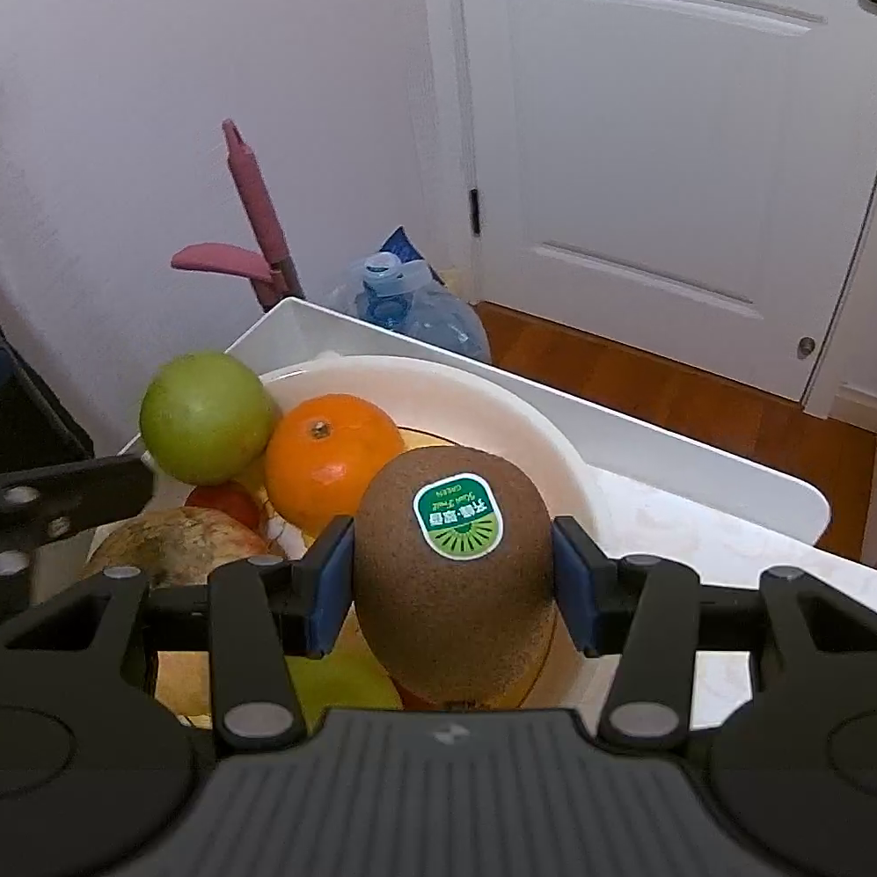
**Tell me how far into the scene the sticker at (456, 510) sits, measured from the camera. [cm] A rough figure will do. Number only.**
13

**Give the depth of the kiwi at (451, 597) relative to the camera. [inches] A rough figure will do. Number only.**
5

